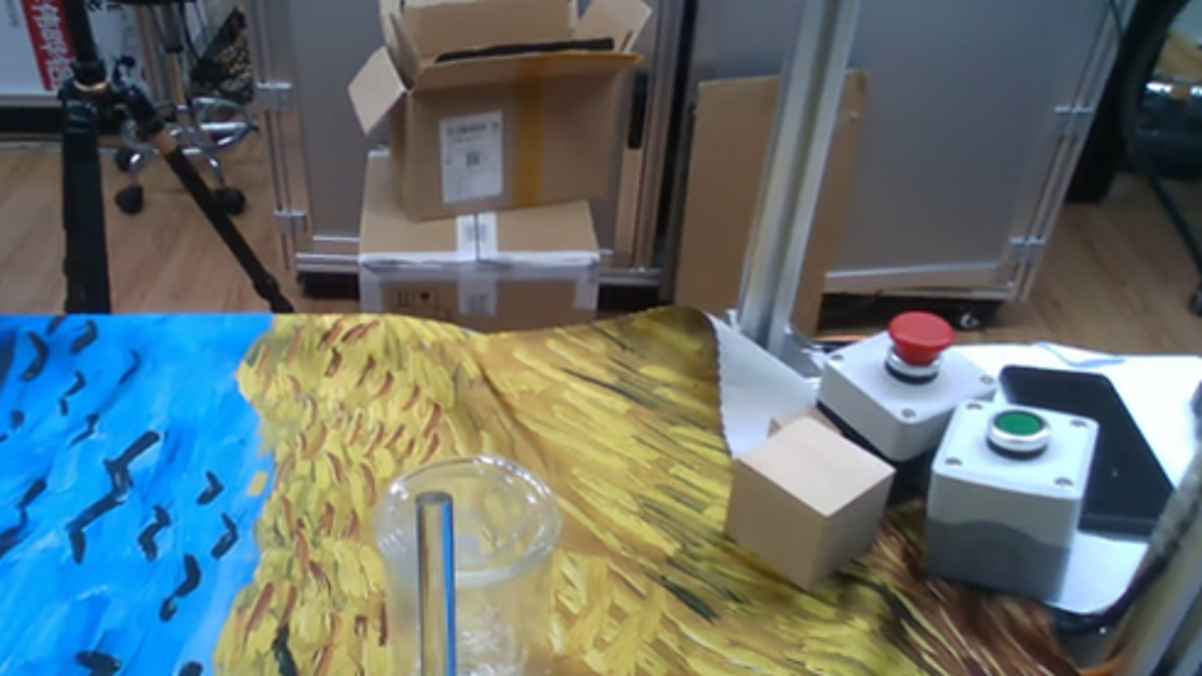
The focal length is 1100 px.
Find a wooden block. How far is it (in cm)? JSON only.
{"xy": [806, 498], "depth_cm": 57.6}
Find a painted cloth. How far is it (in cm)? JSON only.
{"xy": [35, 564], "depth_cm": 62.1}
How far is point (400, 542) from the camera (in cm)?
48.0
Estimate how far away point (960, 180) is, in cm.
198.7
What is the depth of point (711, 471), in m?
0.68
